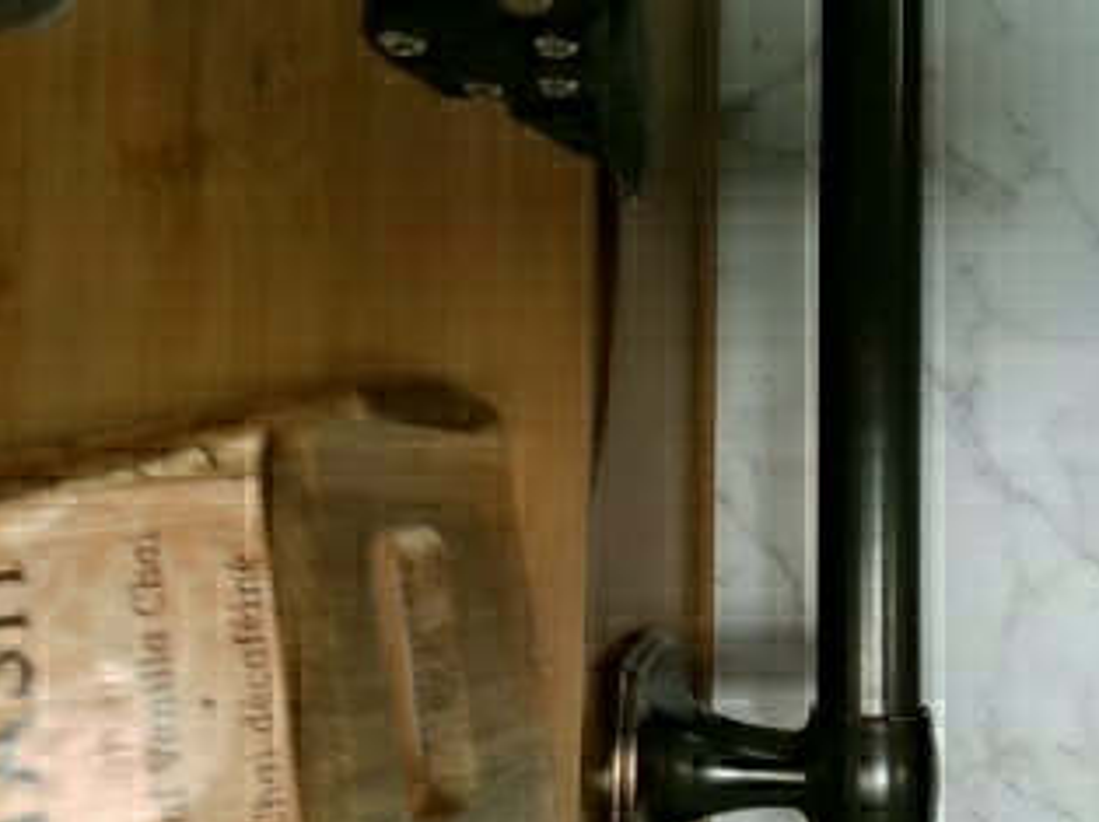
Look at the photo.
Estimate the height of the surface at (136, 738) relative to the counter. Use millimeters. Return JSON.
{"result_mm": 42}
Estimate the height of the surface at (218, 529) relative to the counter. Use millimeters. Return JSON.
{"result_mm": 36}
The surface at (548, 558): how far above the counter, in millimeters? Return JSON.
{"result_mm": 0}
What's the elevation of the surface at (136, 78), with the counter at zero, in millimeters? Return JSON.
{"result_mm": 0}
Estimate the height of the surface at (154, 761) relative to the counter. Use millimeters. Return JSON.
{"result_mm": 41}
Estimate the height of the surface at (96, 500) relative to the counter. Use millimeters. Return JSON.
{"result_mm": 43}
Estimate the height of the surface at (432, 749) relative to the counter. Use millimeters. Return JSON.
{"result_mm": 32}
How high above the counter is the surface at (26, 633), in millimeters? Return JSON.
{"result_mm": 49}
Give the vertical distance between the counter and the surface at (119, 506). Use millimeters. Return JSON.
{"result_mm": 42}
